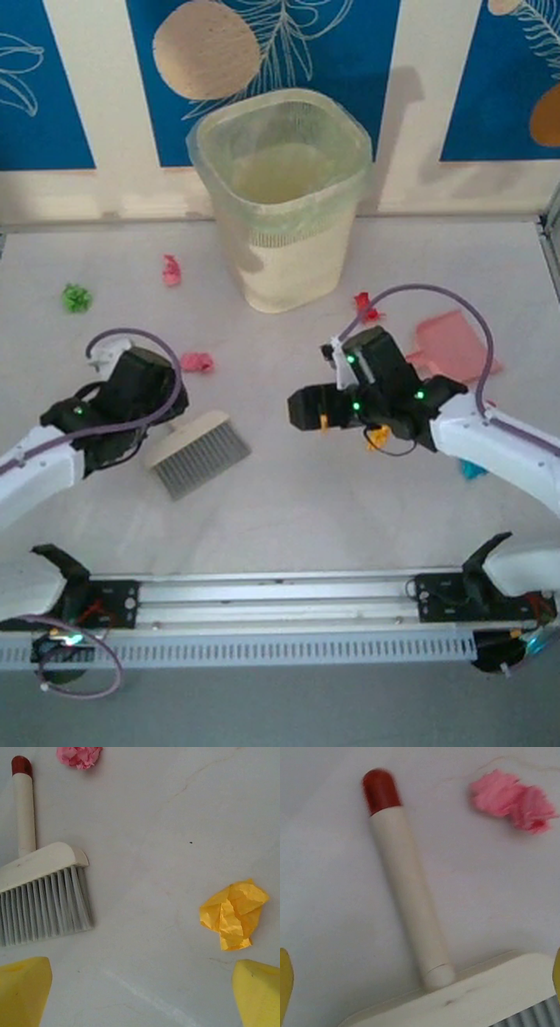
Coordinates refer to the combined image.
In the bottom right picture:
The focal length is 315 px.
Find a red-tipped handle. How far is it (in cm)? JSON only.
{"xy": [402, 871], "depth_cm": 20.3}
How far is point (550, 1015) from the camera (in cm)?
21.2
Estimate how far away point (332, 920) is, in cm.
20.1
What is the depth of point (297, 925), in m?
0.196
